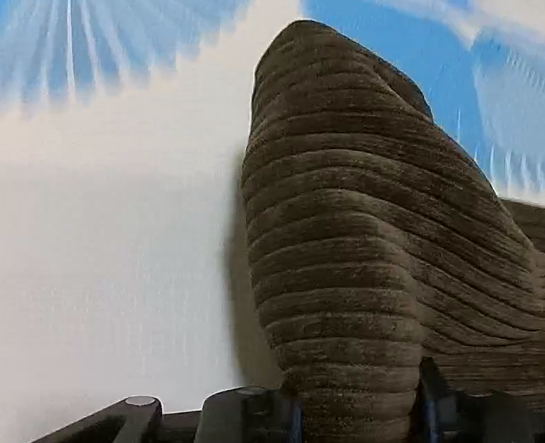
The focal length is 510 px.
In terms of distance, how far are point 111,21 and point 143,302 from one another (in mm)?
155

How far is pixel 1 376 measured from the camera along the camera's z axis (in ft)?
0.560

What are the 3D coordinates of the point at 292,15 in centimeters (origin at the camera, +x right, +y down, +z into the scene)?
(0.9, -12.6, 29.6)

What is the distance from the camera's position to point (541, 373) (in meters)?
0.162

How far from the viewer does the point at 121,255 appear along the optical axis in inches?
8.09

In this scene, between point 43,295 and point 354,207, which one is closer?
point 354,207

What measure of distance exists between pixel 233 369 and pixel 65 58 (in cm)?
17.3

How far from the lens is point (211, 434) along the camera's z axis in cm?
8.4

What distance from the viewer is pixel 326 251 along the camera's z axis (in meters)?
0.124

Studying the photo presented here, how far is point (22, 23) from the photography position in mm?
239

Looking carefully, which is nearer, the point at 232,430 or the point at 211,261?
the point at 232,430

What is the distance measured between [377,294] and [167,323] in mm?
108

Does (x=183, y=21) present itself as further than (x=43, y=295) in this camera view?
Yes

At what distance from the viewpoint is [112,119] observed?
9.09 inches

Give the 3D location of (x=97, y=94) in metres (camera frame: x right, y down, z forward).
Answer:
(-0.087, -0.061, 0.234)

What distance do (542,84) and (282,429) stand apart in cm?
36.0

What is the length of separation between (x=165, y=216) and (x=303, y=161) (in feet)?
0.328

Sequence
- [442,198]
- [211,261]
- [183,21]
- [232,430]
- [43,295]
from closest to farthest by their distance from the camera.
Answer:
[232,430] → [442,198] → [43,295] → [211,261] → [183,21]

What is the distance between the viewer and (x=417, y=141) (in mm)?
141

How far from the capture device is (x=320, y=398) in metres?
0.114

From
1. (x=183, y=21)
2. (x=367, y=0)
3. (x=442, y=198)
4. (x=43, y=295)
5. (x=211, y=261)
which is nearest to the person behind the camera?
(x=442, y=198)

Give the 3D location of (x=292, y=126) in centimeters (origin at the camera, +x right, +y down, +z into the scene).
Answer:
(0.5, -2.7, 14.4)

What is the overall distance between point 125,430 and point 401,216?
0.089m
